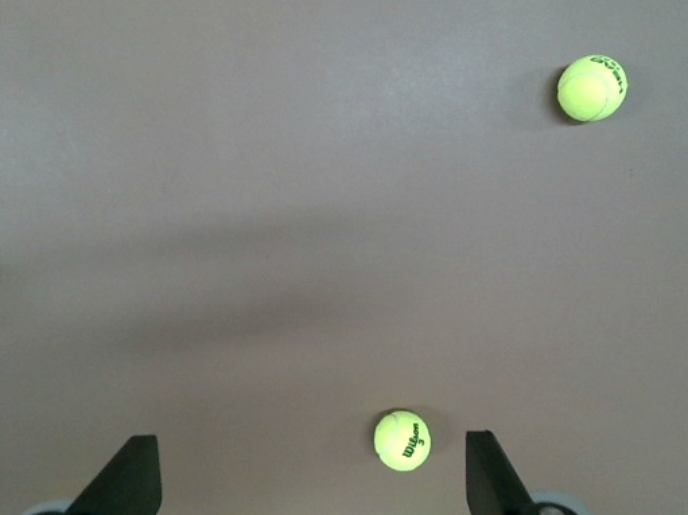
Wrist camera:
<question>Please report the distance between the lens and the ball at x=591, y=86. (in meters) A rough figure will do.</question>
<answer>0.53</answer>
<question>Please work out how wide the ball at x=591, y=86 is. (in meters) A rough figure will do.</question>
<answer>0.07</answer>
